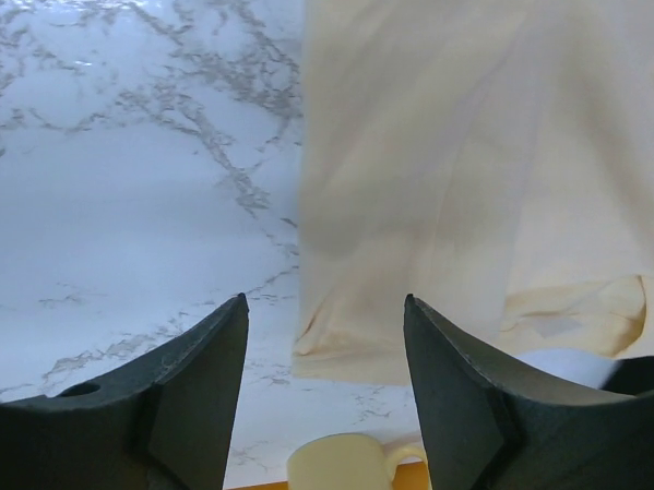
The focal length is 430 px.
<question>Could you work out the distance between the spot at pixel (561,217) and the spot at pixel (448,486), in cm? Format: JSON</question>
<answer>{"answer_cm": 17.8}</answer>
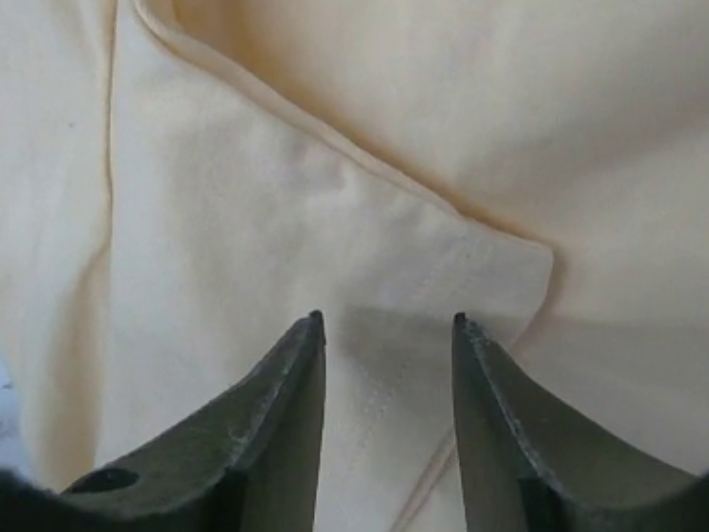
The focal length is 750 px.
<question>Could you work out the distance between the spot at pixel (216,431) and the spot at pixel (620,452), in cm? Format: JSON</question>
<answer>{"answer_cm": 4.8}</answer>
